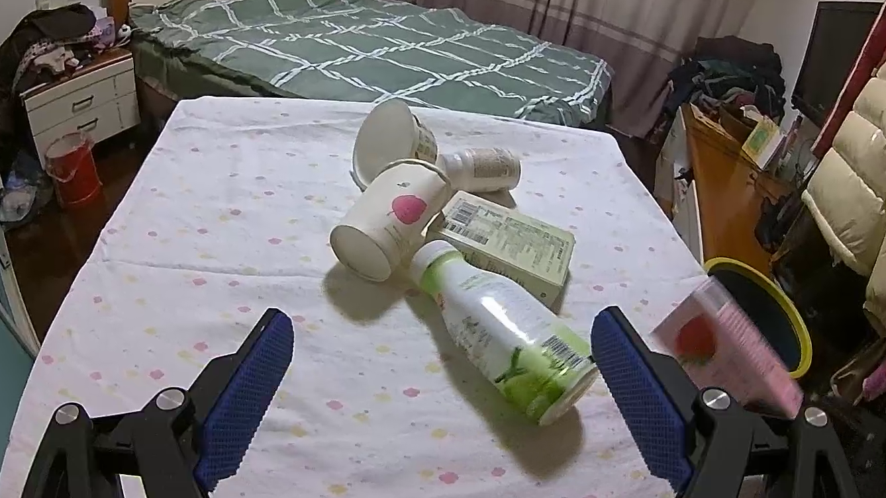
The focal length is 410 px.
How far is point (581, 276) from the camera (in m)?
0.36
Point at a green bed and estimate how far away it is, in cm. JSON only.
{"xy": [362, 50], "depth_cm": 142.6}
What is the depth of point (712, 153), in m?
1.33
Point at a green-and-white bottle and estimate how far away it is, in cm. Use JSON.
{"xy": [508, 341], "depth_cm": 23.0}
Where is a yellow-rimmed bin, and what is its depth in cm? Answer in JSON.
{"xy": [766, 308], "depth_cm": 48.2}
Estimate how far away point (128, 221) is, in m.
0.30
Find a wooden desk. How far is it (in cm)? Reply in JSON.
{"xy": [726, 182], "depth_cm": 111.0}
